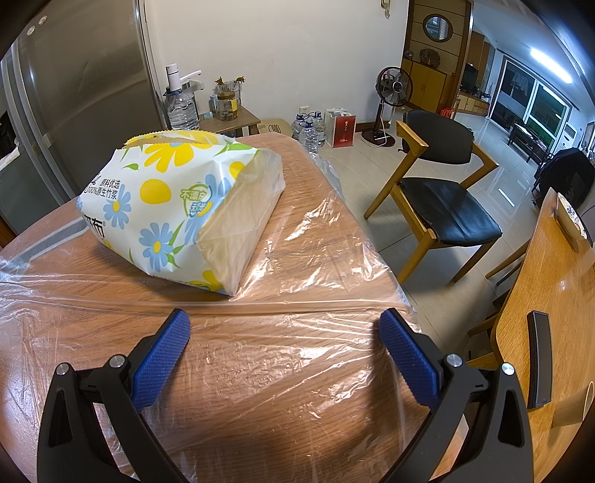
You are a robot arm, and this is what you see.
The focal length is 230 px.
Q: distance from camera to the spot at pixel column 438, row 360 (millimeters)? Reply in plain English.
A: Seen from the camera, the spot at pixel column 438, row 360 lies at a depth of 64 mm.
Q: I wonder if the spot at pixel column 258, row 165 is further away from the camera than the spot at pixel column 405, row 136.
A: no
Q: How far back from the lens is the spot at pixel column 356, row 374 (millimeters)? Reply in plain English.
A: From where the picture was taken, the spot at pixel column 356, row 374 is about 96 mm away.
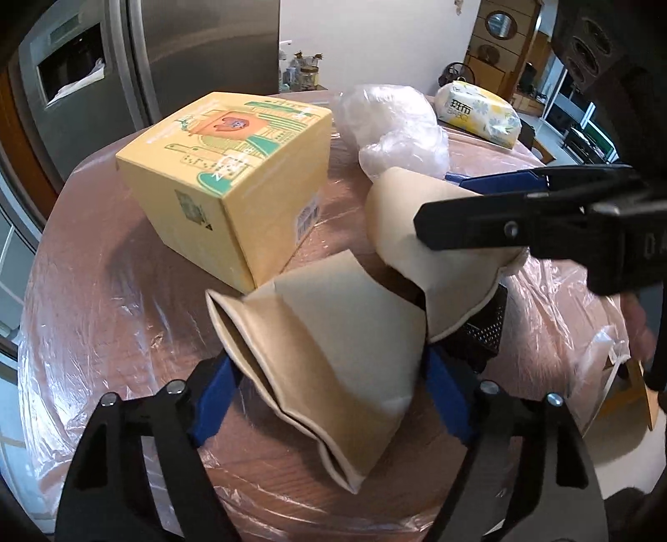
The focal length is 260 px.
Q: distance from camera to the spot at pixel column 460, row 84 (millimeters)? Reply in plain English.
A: Seen from the camera, the spot at pixel column 460, row 84 lies at a depth of 258 mm.
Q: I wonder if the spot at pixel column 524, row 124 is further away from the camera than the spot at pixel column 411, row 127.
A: yes
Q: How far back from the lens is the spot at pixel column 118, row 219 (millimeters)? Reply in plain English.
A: From where the picture was taken, the spot at pixel column 118, row 219 is about 153 mm away.
